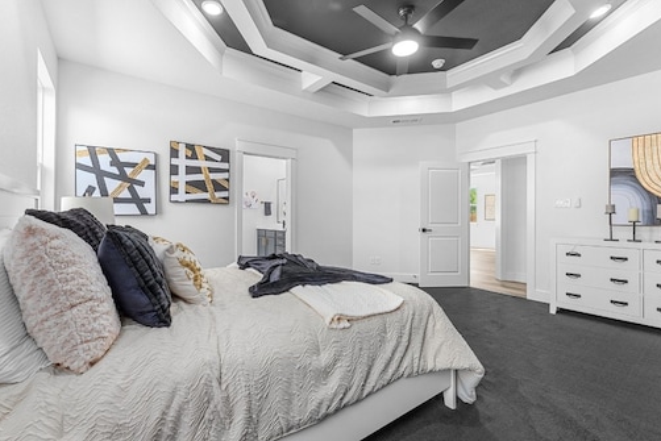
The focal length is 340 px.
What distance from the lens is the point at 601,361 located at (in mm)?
2669

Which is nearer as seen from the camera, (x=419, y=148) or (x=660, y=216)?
(x=660, y=216)

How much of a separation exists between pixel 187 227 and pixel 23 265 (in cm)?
294

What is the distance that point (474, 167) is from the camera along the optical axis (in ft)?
31.3

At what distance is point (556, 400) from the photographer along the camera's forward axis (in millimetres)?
2071

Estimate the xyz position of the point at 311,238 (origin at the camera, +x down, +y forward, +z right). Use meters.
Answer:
(0.27, 4.97, -0.31)

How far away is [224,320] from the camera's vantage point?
135cm

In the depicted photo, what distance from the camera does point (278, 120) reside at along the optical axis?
4561 mm

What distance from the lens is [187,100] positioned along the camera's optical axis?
12.1ft

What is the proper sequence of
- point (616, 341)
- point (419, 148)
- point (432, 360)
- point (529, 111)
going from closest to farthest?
point (432, 360)
point (616, 341)
point (529, 111)
point (419, 148)

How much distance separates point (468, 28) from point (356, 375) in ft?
10.5

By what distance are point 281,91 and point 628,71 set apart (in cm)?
358

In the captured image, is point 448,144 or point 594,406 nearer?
point 594,406

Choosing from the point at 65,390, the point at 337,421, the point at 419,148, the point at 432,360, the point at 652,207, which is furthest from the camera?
the point at 419,148

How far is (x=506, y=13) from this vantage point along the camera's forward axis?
2.99 metres

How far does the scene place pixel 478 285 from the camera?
18.0ft

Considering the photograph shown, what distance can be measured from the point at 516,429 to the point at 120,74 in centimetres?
420

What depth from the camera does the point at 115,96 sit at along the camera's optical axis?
3185 mm

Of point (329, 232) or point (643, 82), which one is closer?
point (643, 82)

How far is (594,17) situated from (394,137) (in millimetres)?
2752

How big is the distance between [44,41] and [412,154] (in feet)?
15.4

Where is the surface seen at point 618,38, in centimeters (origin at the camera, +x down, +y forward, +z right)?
(-156, 313, 244)

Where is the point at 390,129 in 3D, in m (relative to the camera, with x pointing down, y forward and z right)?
(-1.46, 5.51, 0.93)
